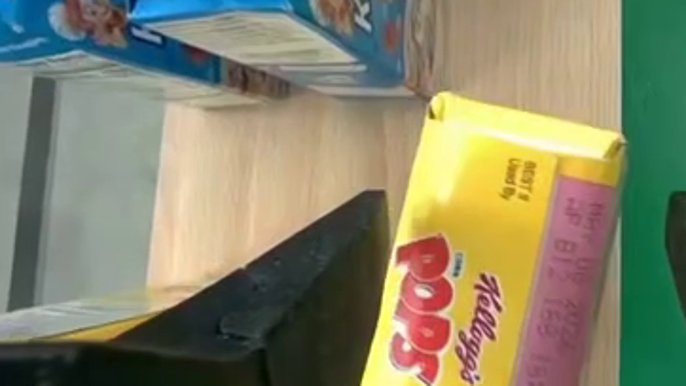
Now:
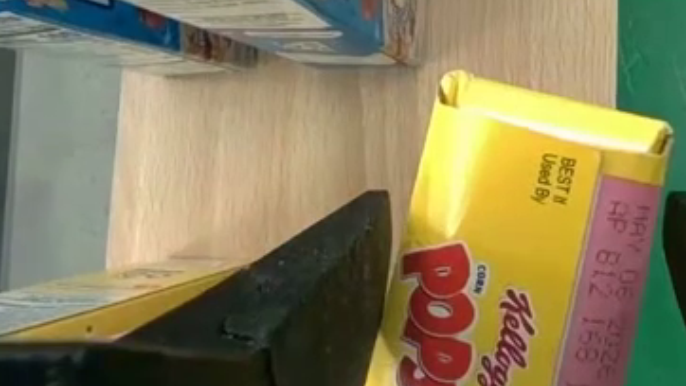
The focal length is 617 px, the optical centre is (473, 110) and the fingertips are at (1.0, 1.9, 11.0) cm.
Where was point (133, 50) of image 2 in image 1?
[178, 84]
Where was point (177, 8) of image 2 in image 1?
[223, 46]
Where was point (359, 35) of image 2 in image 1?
[382, 68]
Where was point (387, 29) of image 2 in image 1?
[408, 63]
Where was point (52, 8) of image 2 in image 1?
[114, 47]
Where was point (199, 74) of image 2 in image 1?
[236, 106]
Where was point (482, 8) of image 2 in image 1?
[495, 43]
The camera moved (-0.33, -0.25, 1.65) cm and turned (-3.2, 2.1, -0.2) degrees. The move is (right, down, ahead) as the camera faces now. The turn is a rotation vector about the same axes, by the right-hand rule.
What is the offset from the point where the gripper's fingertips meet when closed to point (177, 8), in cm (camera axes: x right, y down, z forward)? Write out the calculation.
Same point in image 1: (223, 46)
Lens distortion: small
Without the rotation = (223, 46) rotated by (3.2, -2.1, 0.2) degrees = (195, 9)
Shift in x = 195 - 177 = 18 px
Pixels from centre = 195 - 473 = -278 px
Depth = (focal length × move right - pixels from centre × move ahead) / shift = (617 × (-0.33) - (-278) × 1.65) / 18 = (-203.61 - (-458.7)) / 18 = 255.09 / 18 = 14.2 cm
Right of the camera = (x - centre x) × depth / focal length = (177 - 473) × 14.2 / 617 = -6.8 cm
Down from the camera = (y - centre y) × depth / focal length = (8 - 110) × 14.2 / 617 = -2.3 cm
Offset = (right, down, depth) - fingertips = (-6.8, -2.3, 14.2) - (1.0, 1.9, 11.0) = (-7.8, -4.2, 3.2) cm
Is that point where the fingertips would close? no
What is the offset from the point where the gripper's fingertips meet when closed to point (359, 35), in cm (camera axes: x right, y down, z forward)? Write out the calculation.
Same point in image 1: (382, 68)
Lens distortion: small
Without the rotation = (382, 68) rotated by (3.2, -2.1, 0.2) degrees = (358, 32)
Shift in y = 32 - 35 = -3 px, too small to triangulate
Depth by eye ≈ 16.6 cm
Right of the camera = (x - centre x) × depth / focal length = (359 - 473) × 16.6 / 617 = -3.1 cm
Down from the camera = (y - centre y) × depth / focal length = (35 - 110) × 16.6 / 617 = -2.0 cm
Offset = (right, down, depth) - fingertips = (-3.1, -2.0, 16.6) - (1.0, 1.9, 11.0) = (-4.1, -3.9, 5.6) cm
Is that point where the fingertips would close? no
